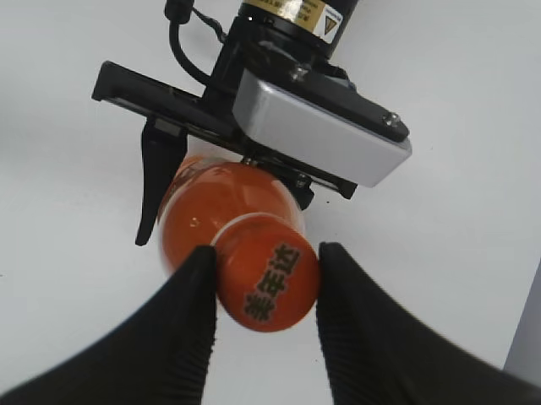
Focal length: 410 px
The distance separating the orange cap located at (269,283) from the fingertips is 9 mm.
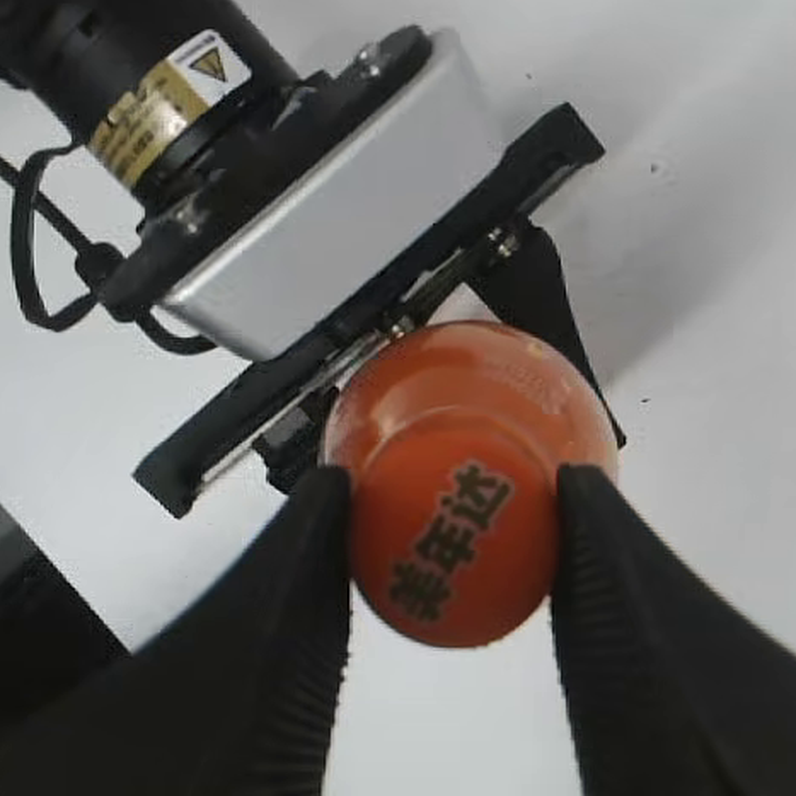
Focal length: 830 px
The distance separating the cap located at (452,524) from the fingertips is 16 mm.
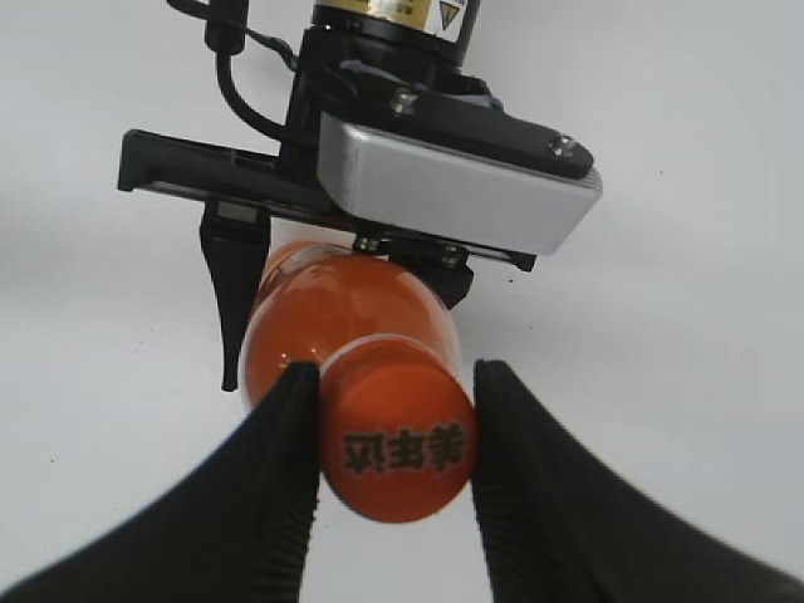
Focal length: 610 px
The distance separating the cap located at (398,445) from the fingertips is 15 mm.
